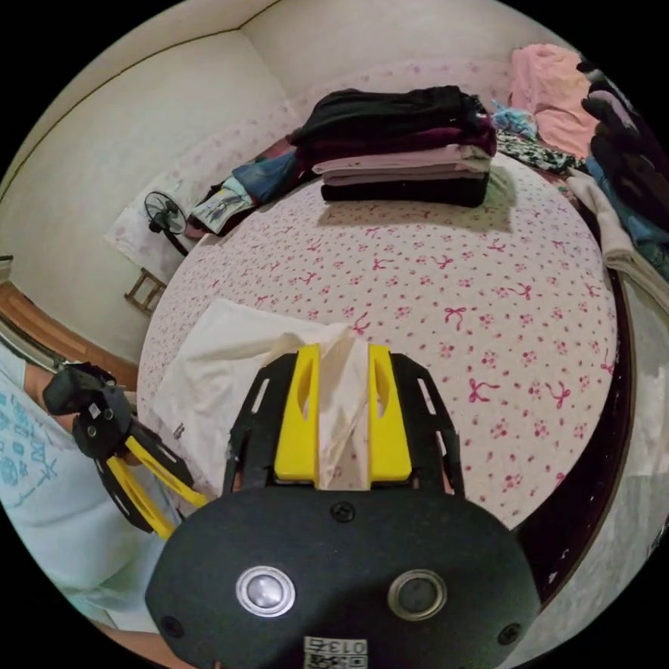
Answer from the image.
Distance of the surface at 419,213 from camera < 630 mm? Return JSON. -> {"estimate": true}
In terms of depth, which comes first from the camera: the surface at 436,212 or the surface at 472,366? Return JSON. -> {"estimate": "surface at 472,366"}
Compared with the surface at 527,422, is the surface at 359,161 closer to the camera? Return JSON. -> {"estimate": false}
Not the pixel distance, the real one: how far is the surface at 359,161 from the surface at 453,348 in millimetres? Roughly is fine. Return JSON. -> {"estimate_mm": 337}
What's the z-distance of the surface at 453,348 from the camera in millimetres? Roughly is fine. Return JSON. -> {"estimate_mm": 183}
